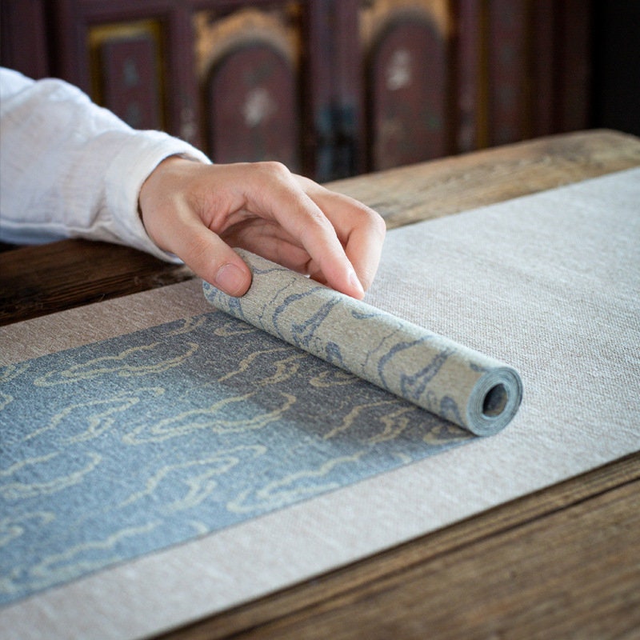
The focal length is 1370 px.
How much farther off is point (14, 214) than point (46, 511)? Reply in plain English. Relative to the camera, point (14, 214) is deeper than point (46, 511) by 0.430 m.
Find out if the rolled table runner is farther than 1.4 m from the camera
Write 1 for yes and 0 for no. 0
Point (84, 373) or point (78, 125): which one is farther away from the camera? Reply in plain English. Between point (84, 373) and point (78, 125), the more distant from the lens is point (78, 125).
